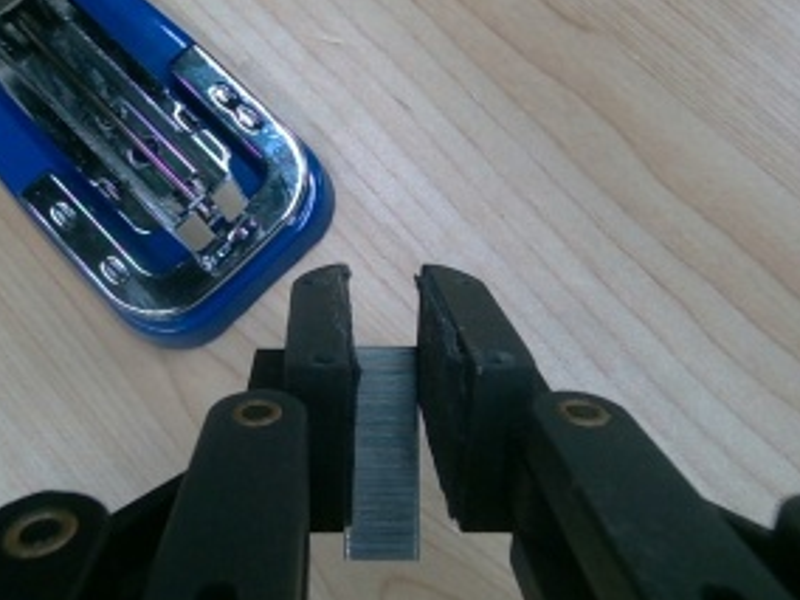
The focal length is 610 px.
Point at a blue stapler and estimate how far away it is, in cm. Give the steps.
Location: (159, 170)
Edges: (2, 179), (170, 21)
Size in the image = √((170 - 2)² + (179 - 21)²) = 231 px
Physical size ≈ 5.4 cm
Depth = focal length · physical size / size in the image = 610 · 5.4 / 231 = 14.3 cm
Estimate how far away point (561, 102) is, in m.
0.150
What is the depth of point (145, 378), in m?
0.141
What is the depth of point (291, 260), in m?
0.142
